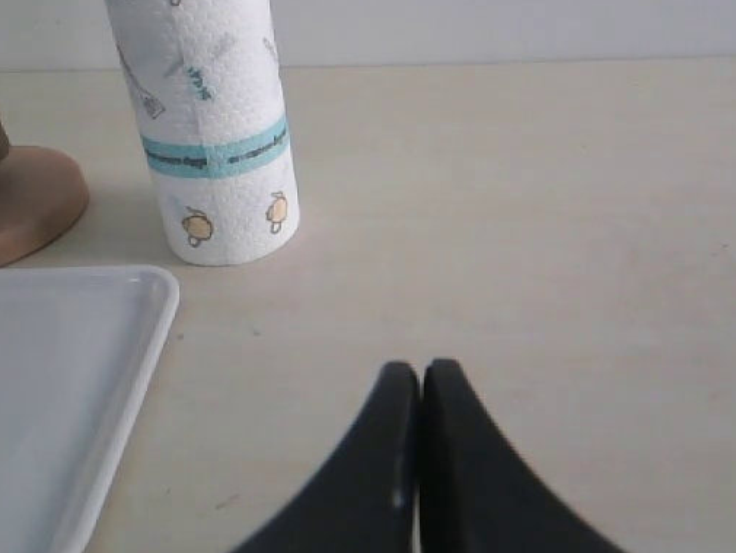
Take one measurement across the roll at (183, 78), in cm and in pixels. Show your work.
Actual size ≈ 7.8 cm
Edges: (128, 87), (279, 64)
Size in the image = √((279 - 128)² + (87 - 64)²) = 153 px
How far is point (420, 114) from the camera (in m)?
0.581
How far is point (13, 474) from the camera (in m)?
0.314
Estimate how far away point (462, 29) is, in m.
0.640
